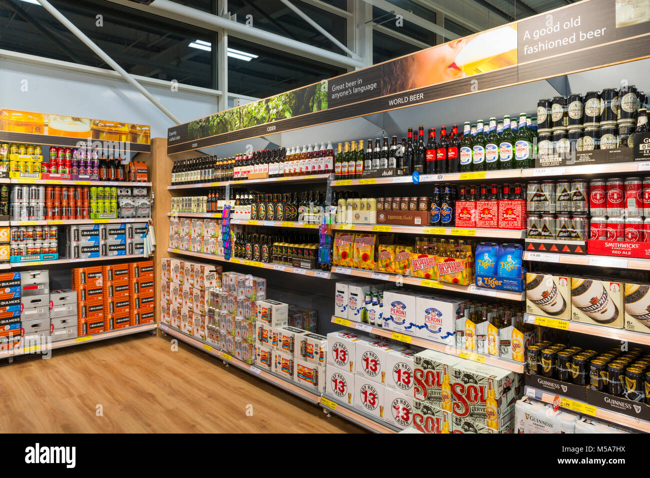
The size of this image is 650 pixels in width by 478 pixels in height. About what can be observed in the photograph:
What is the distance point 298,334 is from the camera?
3688 millimetres

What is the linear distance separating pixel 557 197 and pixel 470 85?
0.83 meters

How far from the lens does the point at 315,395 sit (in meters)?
3.51

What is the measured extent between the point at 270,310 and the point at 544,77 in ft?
9.12

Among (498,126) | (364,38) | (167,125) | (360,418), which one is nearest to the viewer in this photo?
(498,126)

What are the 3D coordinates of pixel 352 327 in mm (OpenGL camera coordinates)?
(217, -706, -3410)

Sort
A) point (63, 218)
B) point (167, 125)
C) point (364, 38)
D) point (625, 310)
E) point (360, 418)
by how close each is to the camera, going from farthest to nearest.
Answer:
point (364, 38) → point (167, 125) → point (63, 218) → point (360, 418) → point (625, 310)

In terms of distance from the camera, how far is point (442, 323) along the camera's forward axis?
280cm

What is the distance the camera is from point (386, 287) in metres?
3.44

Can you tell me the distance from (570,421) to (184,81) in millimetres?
6378

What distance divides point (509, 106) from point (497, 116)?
11cm

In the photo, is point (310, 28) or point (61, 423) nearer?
point (61, 423)

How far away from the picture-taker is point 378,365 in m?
3.05

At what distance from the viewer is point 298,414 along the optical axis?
352cm

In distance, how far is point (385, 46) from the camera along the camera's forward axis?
820cm

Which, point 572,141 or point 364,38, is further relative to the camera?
point 364,38

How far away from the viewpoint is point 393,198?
3094mm

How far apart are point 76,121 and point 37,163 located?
65 centimetres

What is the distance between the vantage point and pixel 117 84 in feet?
19.1

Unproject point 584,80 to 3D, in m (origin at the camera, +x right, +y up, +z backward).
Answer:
(1.45, 0.88, -2.38)

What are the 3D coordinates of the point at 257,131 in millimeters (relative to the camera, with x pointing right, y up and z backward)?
(-665, 1060, -4195)

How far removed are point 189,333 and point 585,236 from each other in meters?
4.28

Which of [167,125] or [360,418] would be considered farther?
[167,125]
